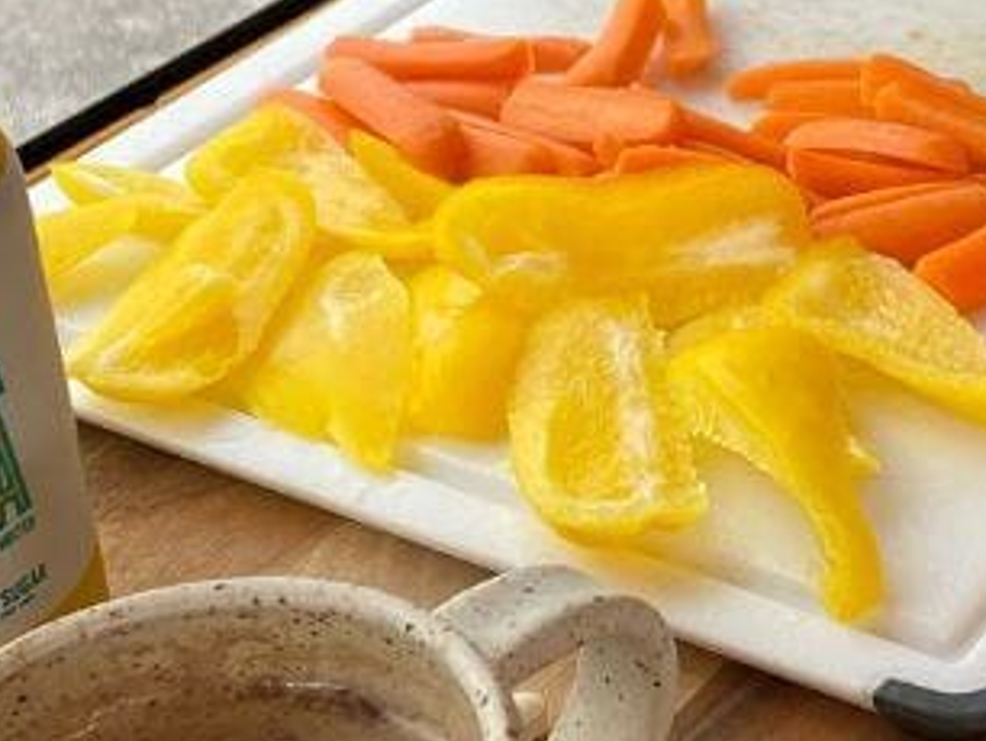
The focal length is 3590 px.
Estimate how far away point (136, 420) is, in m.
0.64
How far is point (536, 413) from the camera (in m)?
0.62
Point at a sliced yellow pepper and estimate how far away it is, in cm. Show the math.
Location: (626, 236)
Edges: (436, 240), (803, 233)
Apparent size = √((803 - 436)² + (240 - 233)²) = 367 px
True size ≈ 6.6 cm
Depth = focal length · true size / apparent size = 3590 · 6.6 / 367 = 64.6 cm
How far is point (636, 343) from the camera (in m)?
0.63
